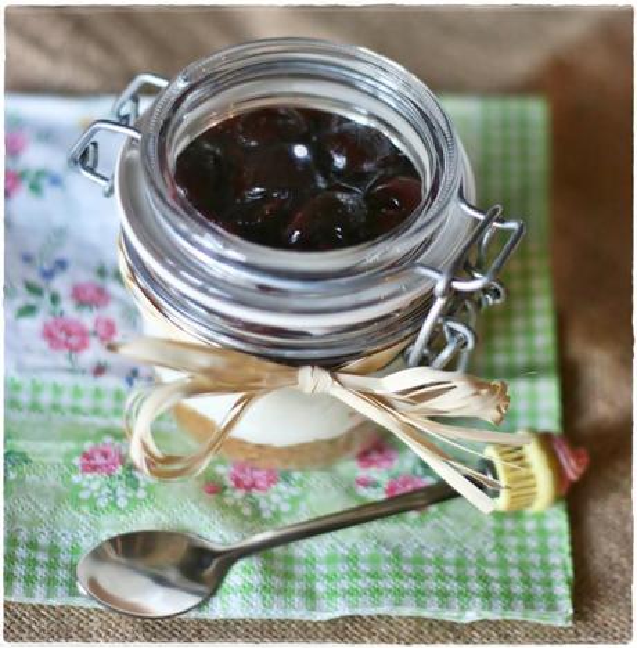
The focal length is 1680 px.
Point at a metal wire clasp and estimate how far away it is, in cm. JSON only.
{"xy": [464, 291], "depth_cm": 42.5}
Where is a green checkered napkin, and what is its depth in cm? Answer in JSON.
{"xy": [249, 499], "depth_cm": 47.8}
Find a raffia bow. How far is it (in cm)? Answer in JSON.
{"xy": [344, 384], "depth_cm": 42.8}
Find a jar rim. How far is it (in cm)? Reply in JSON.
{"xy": [277, 288], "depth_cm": 41.2}
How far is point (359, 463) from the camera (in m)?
0.488
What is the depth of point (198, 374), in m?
0.419
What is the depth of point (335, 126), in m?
0.454
